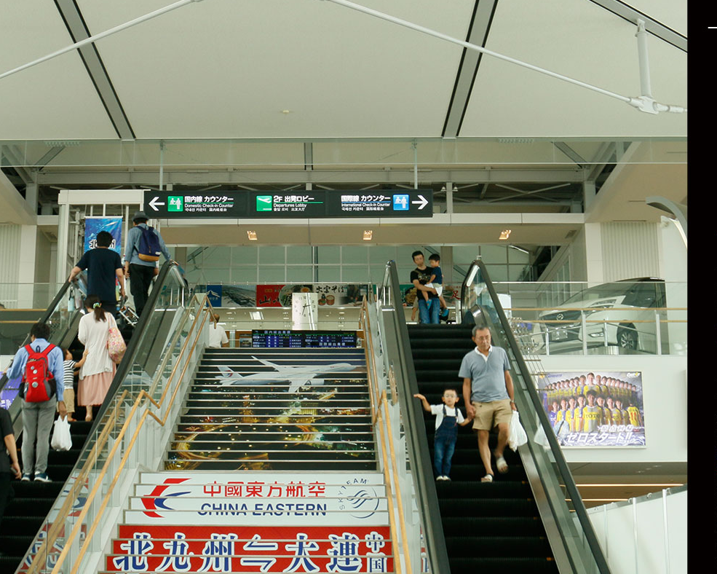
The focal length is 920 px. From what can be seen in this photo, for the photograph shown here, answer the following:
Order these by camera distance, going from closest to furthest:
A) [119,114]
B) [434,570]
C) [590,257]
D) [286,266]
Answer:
[434,570], [119,114], [590,257], [286,266]

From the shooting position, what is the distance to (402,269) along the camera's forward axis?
27871mm

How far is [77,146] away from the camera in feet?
32.2

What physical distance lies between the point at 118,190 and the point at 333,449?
29.5ft

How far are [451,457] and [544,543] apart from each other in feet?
4.18

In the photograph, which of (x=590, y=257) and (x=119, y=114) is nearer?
(x=119, y=114)

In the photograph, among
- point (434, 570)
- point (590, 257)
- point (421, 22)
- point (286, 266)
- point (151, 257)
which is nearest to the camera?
point (434, 570)

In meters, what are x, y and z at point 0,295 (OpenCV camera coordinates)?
(-5.64, 0.13, 14.30)

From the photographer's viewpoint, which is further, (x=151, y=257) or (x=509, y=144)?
(x=151, y=257)

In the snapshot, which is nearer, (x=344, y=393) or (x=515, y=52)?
(x=515, y=52)

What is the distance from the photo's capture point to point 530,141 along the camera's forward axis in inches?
379

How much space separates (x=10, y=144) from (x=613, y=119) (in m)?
6.13

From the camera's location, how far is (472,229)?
75.4 ft

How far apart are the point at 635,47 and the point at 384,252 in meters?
20.0

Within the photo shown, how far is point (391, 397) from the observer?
30.6 ft

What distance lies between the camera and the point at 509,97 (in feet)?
28.0

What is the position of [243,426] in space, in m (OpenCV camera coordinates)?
(-1.42, 1.73, 11.36)

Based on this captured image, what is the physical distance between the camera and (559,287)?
47.2 feet

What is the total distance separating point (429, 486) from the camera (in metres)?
6.54

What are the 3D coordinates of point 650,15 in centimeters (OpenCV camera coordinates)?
(221, -206, 713)

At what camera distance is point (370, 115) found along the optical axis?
350 inches

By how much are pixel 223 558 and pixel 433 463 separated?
7.28 feet

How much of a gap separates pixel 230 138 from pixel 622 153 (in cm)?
447
